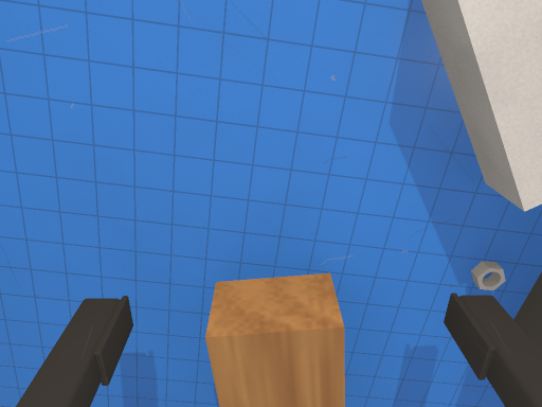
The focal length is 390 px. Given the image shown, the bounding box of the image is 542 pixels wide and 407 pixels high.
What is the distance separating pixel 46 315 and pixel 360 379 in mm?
136

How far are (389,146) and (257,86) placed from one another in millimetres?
47

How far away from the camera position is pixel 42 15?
0.363ft

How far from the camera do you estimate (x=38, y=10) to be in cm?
11.0

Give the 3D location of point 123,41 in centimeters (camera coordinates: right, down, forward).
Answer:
(-4.3, -4.7, 11.4)

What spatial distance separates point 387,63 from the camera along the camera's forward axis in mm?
117

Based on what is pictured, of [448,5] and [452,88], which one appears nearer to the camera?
[448,5]

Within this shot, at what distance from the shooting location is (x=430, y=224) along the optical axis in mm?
140

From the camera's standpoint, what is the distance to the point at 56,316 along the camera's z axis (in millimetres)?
156

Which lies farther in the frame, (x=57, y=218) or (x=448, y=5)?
(x=57, y=218)

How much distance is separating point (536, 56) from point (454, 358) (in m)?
0.13

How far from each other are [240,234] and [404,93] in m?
0.07

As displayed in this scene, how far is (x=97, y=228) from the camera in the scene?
0.458ft

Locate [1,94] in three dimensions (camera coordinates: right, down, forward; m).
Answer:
(-0.083, -0.034, 0.120)

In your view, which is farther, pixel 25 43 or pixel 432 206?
pixel 432 206

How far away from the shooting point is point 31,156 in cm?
12.8

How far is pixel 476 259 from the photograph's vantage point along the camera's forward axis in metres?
0.15
